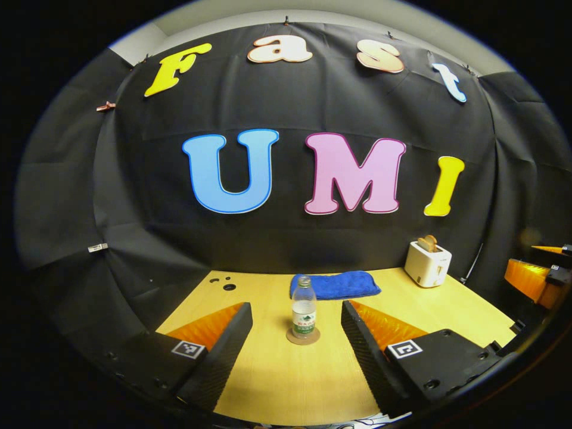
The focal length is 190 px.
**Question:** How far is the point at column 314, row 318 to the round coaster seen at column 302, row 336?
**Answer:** I'd say 90 mm.

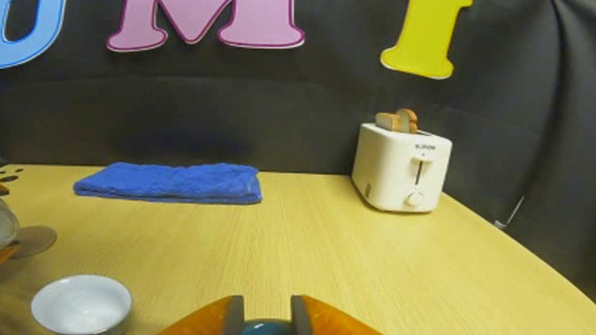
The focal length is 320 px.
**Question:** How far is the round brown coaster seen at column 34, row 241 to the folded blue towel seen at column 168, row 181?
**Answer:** I'd say 297 mm.

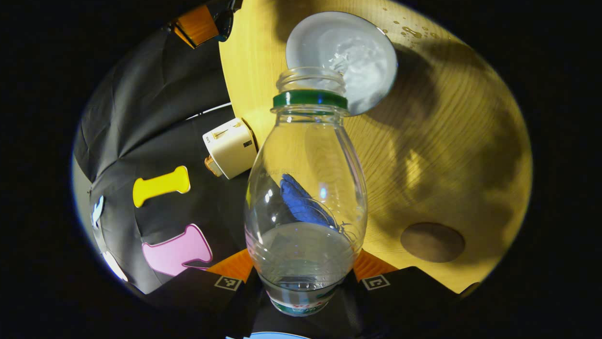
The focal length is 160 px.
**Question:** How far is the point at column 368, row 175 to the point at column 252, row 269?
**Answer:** I'd say 171 mm.

